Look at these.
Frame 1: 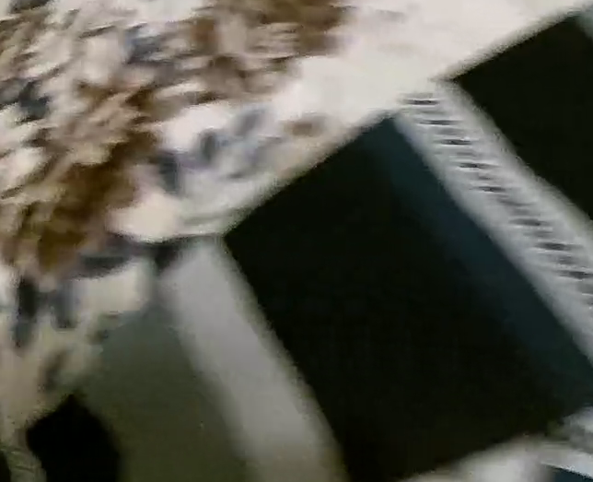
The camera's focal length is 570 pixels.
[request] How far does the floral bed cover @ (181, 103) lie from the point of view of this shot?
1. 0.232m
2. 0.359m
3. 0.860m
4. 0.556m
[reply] 2. 0.359m
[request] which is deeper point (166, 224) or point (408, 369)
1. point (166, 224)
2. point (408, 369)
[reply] 1. point (166, 224)
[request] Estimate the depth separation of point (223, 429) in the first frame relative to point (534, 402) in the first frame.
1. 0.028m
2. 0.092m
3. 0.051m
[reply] 3. 0.051m
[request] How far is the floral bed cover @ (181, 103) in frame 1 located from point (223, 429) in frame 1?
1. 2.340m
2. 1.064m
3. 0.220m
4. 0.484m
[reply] 3. 0.220m
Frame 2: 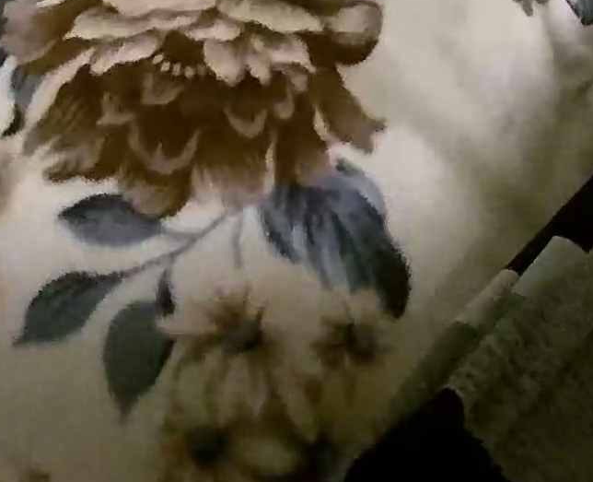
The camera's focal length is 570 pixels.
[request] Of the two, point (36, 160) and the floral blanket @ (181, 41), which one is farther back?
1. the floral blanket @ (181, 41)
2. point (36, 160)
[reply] 1. the floral blanket @ (181, 41)
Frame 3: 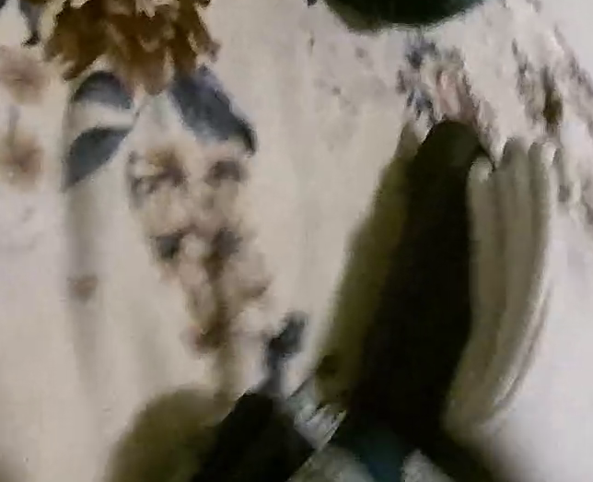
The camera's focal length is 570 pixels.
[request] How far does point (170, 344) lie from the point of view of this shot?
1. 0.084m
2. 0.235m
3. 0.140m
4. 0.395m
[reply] 2. 0.235m
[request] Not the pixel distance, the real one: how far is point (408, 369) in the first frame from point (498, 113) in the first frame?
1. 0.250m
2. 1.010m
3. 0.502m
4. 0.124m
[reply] 4. 0.124m
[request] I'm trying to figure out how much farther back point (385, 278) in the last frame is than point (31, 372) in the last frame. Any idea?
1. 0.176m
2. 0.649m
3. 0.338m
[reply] 1. 0.176m
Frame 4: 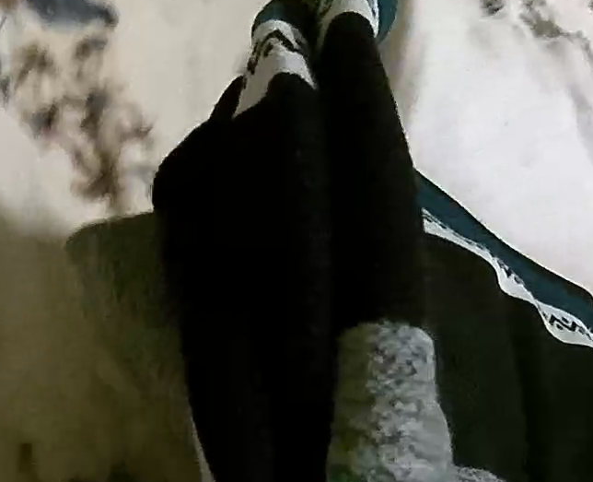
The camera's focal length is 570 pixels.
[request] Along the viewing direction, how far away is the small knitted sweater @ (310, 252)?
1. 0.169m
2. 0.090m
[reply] 2. 0.090m
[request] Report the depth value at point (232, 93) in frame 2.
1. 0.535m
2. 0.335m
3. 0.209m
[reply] 3. 0.209m
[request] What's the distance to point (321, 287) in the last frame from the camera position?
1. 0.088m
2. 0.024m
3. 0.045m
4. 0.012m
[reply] 1. 0.088m
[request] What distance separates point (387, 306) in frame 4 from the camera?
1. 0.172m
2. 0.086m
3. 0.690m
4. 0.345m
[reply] 2. 0.086m
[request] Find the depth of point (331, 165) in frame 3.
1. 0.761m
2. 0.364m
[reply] 2. 0.364m
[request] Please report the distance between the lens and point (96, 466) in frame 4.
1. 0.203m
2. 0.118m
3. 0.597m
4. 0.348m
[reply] 1. 0.203m
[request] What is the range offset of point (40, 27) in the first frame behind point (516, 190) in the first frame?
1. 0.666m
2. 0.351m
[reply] 2. 0.351m
